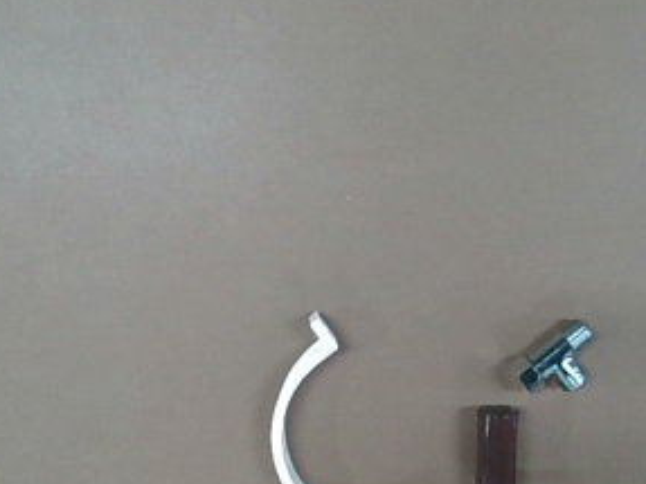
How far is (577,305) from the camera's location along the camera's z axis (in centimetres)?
61.0

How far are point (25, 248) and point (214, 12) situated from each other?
0.695 feet

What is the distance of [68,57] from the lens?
621 mm

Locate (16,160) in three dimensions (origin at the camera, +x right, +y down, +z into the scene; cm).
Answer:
(-21.5, -5.6, 62.7)

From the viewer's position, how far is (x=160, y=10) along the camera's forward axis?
616 mm

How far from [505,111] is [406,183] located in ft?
0.269

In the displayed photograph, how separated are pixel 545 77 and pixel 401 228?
13.9 centimetres

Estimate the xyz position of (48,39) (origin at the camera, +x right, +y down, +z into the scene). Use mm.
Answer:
(-188, -137, 621)

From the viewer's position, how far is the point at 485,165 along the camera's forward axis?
0.609m

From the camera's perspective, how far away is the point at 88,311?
0.629 meters

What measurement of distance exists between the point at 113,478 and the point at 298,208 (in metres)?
0.243

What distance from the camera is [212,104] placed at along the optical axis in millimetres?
617

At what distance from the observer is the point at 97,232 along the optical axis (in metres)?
0.626

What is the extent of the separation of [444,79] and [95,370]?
32.1cm

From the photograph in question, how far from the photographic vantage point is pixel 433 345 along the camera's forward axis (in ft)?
2.024

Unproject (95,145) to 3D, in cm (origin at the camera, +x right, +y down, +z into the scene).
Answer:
(-15.8, -6.6, 62.3)

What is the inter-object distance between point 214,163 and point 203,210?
34 millimetres

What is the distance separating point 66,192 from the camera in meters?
0.626
